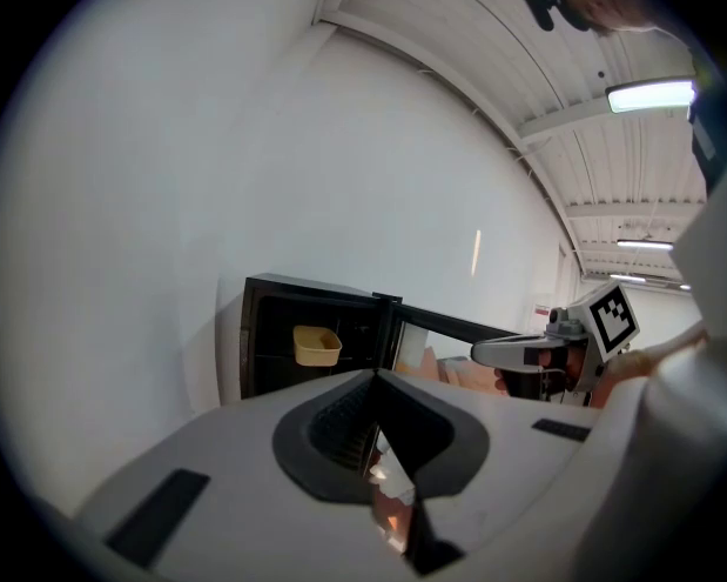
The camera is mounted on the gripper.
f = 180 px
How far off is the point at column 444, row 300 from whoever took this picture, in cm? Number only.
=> 107.2
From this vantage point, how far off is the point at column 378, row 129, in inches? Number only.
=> 30.0
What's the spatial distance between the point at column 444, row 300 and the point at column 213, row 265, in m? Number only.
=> 1.220
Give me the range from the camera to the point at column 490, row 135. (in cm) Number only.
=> 112.9
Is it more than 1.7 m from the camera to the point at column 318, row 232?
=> no
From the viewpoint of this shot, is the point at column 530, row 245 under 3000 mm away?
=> yes
